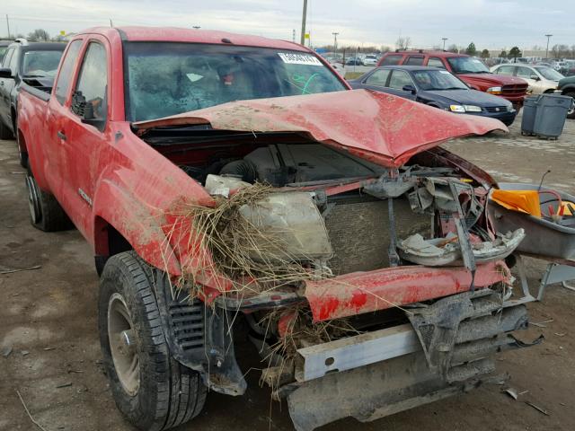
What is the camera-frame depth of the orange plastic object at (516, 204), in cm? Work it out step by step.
Edge pixels: (490, 199), (540, 201)
Physical size across the line of sight ≈ 32.0 cm
Size in the image = √((540 − 490)² + (201 − 199)²) = 50 px
Focal length ≈ 530 px
Distance from the camera = focal length × physical size / size in the image = 530 × 32.0 / 50 = 339.2 cm
